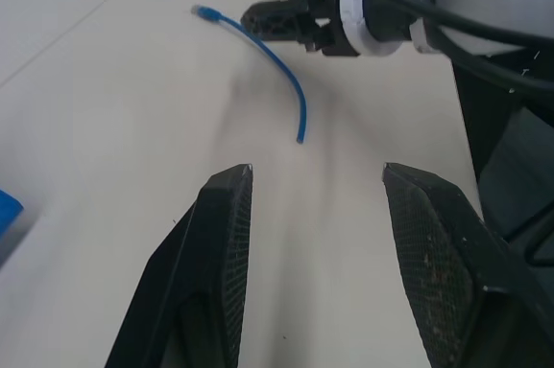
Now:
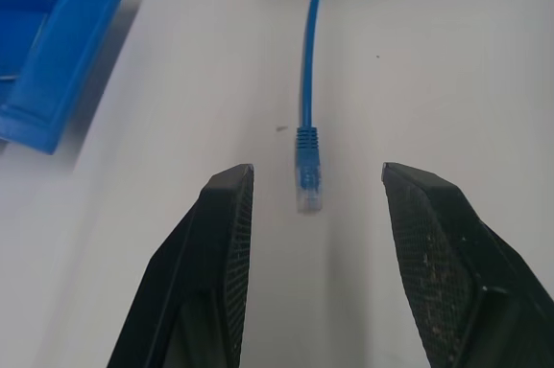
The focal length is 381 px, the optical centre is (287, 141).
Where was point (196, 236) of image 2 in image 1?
on the gripper
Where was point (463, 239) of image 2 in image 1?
on the gripper
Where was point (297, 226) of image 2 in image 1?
out of view
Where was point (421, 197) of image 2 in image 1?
on the gripper
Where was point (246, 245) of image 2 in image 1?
on the gripper
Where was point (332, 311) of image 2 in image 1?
out of view
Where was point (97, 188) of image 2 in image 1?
out of view
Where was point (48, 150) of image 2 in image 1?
out of view
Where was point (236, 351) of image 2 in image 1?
on the gripper
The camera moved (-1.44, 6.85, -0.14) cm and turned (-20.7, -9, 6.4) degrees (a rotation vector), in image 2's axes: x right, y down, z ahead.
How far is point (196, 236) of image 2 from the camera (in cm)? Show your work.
Same point in image 1: it moves with the camera, so can't triangulate
Depth by eye ≈ 6.9 cm
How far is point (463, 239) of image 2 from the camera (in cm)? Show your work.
Same point in image 1: it moves with the camera, so can't triangulate
Depth by eye ≈ 6.5 cm
